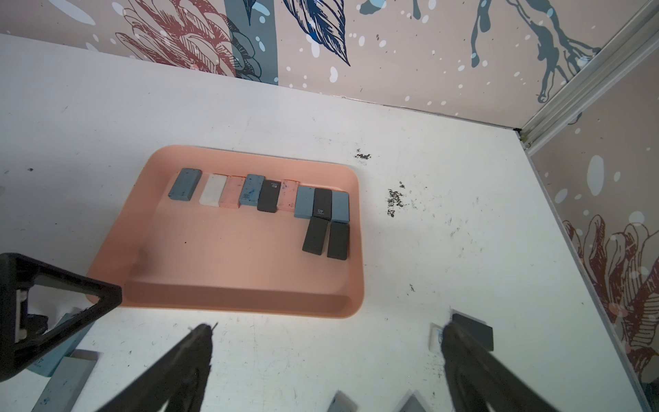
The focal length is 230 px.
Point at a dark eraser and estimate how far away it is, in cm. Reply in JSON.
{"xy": [268, 198], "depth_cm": 31.7}
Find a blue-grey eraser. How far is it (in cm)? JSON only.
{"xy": [188, 178], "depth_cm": 31.7}
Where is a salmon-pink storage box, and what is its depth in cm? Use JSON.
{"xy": [188, 255], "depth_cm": 27.7}
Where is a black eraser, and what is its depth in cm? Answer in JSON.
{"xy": [339, 229], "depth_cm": 31.0}
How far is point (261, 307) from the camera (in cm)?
26.0
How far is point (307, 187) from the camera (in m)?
0.34
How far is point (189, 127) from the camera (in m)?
0.38
